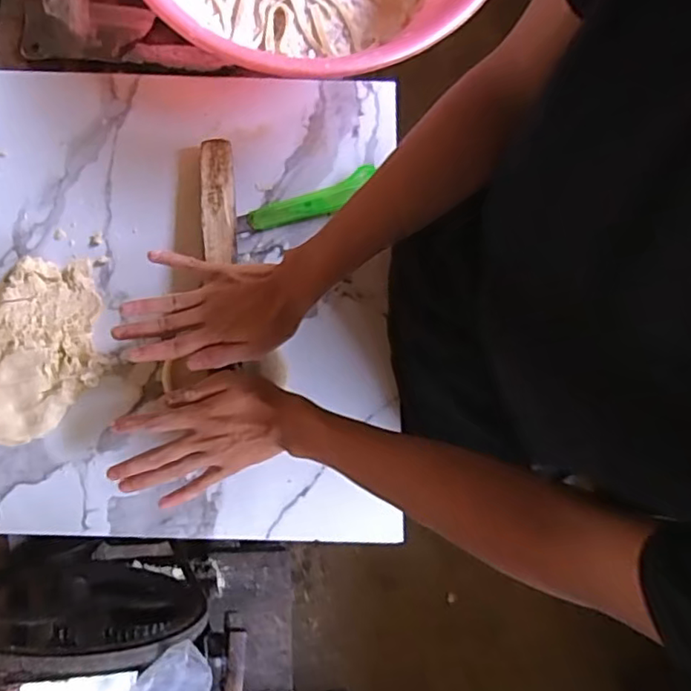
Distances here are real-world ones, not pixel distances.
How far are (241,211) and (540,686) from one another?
4.333 ft

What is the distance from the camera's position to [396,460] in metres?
0.487

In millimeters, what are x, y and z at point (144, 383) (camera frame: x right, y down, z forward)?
(-212, 38, 588)

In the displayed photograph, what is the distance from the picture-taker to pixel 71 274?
0.574 metres

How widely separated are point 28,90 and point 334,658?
4.298ft

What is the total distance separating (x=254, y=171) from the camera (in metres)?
0.631

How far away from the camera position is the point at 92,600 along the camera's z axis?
57.3 cm

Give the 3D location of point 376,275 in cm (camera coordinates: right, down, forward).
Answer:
(2.5, -7.6, 63.6)

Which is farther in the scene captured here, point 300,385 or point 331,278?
point 300,385

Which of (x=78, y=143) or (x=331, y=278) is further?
(x=78, y=143)

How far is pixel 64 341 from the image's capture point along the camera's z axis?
0.551m

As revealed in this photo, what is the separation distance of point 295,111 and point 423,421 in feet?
1.182

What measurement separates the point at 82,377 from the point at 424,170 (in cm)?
36.9

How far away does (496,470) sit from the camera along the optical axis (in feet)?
1.498

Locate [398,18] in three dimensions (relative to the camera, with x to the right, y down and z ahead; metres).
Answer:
(0.055, -0.381, 0.682)

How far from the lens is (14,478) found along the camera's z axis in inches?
21.95

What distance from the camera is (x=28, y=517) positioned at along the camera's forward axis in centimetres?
55.8

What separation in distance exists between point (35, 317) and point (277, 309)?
0.246m

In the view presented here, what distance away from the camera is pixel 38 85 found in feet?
1.936

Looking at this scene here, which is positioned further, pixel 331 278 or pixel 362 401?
pixel 362 401

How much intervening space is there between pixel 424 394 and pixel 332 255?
0.161 meters
